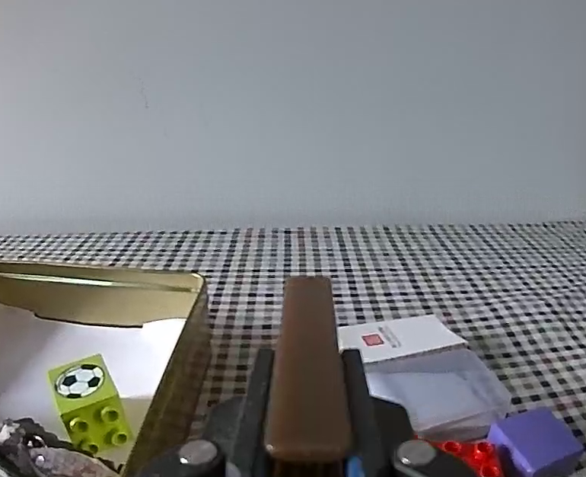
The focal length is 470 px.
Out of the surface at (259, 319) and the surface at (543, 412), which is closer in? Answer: The surface at (543, 412), I think.
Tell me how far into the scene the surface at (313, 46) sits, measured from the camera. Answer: Somewhere near 46.4 cm.
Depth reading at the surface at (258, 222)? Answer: 52.7 cm, roughly.
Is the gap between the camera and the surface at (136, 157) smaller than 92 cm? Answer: Yep
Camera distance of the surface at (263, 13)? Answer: About 44.9 cm from the camera.
